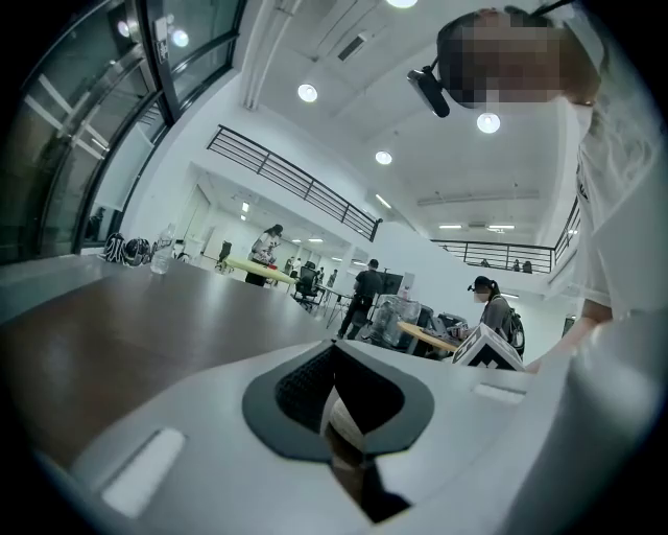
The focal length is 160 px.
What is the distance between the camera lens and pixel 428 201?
20.464 feet

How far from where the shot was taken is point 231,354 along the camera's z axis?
224 millimetres

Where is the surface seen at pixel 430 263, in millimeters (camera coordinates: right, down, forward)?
(2418, -44, 3631)

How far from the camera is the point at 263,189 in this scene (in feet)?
11.626

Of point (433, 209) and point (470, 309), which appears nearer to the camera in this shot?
point (470, 309)

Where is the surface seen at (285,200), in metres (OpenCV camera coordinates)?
(-1.314, -1.745, 3.918)

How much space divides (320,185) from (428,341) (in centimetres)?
467.9

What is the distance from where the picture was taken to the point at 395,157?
479.5 centimetres

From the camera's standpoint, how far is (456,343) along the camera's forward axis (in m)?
1.216

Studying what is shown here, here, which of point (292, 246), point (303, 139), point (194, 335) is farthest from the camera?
point (292, 246)

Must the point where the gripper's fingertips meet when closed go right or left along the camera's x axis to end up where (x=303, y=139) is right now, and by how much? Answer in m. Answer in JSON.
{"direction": "left", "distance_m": 0.964}

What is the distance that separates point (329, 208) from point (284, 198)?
142.6cm

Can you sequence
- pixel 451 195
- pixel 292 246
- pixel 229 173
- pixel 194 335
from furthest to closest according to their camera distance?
pixel 292 246 > pixel 451 195 > pixel 229 173 > pixel 194 335

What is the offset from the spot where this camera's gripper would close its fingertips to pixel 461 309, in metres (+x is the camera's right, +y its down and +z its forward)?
(2.749, 0.910, 2.707)

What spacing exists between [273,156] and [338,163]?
220.2 cm

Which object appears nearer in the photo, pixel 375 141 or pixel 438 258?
pixel 438 258

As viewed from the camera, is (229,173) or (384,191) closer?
(229,173)

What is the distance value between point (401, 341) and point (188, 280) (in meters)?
2.656

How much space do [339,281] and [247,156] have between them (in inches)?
177.15

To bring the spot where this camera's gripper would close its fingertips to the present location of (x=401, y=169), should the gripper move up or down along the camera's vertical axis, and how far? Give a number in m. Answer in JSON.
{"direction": "up", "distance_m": 3.737}

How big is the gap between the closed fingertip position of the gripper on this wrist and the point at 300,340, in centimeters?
35.5

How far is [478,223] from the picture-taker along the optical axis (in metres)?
5.646

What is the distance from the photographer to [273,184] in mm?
3674

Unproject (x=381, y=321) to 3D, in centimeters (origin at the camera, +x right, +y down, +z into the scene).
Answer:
(80.6, 96.6, 258.2)

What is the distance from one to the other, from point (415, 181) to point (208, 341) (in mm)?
7230

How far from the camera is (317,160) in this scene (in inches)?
171.10

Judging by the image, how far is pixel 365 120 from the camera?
3794 millimetres
